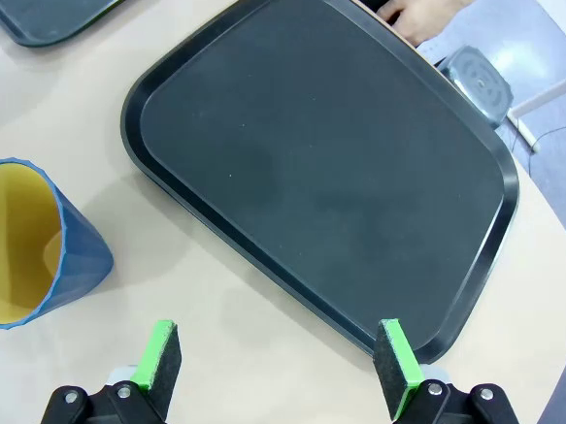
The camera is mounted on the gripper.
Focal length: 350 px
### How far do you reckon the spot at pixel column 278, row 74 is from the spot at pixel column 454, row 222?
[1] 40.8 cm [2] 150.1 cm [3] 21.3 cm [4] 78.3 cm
[3] 21.3 cm

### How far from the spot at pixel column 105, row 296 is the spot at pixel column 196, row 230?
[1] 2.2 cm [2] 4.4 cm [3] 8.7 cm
[3] 8.7 cm

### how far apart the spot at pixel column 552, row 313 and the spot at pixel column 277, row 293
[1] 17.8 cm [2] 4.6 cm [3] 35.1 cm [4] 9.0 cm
[3] 35.1 cm

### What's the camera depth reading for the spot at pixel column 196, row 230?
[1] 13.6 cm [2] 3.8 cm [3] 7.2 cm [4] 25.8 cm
[4] 25.8 cm

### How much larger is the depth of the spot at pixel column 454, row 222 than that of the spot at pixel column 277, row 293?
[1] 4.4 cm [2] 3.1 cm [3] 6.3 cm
[1] 4.4 cm

